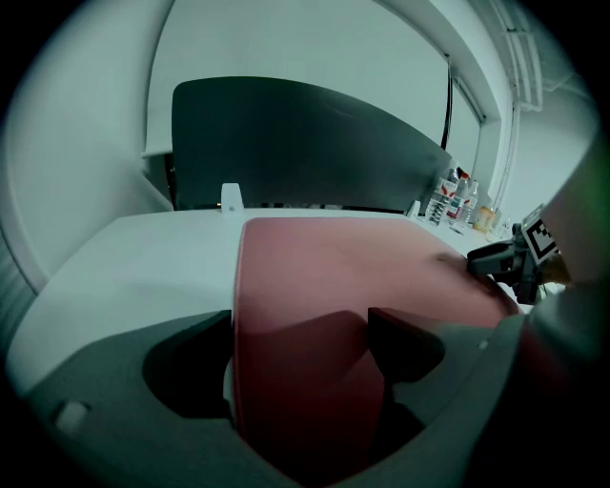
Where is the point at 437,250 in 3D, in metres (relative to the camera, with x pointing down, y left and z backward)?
(0.018, -0.273, -0.233)

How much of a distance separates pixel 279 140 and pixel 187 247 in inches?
9.12

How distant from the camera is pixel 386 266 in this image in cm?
17.5

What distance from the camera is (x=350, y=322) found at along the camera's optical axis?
0.116m

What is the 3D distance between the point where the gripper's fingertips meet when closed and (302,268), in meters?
0.054

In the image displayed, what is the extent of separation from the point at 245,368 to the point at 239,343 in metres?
0.031

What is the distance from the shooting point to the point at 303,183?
285mm

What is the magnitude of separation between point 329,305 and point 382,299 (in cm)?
5.7

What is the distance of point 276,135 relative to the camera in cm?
22.1

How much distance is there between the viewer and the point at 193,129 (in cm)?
17.3

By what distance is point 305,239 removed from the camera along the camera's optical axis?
211mm

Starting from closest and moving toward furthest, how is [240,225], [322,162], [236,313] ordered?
[236,313], [240,225], [322,162]

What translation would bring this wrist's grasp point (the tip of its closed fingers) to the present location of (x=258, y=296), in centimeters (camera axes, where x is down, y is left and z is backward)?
(-0.4, 4.8, -1.0)

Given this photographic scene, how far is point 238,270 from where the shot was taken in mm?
143

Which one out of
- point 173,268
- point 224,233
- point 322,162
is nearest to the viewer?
point 173,268

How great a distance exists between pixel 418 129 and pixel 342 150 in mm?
254

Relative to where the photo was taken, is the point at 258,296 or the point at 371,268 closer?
the point at 258,296

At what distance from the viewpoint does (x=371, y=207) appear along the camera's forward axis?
0.365 meters

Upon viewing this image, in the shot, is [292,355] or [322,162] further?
[322,162]

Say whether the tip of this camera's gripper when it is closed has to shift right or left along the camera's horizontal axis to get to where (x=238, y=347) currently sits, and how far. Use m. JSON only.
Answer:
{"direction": "left", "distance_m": 0.058}

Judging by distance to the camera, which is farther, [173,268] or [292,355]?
[173,268]

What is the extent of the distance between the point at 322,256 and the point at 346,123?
0.266 metres

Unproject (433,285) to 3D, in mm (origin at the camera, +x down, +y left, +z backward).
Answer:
(58, -171, -148)

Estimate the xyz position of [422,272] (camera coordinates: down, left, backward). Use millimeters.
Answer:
(44, -171, -171)

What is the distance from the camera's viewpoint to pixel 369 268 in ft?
0.553

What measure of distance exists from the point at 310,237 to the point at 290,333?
143 millimetres

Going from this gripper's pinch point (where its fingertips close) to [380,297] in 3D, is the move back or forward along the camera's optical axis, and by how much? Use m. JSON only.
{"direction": "forward", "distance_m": 0.020}
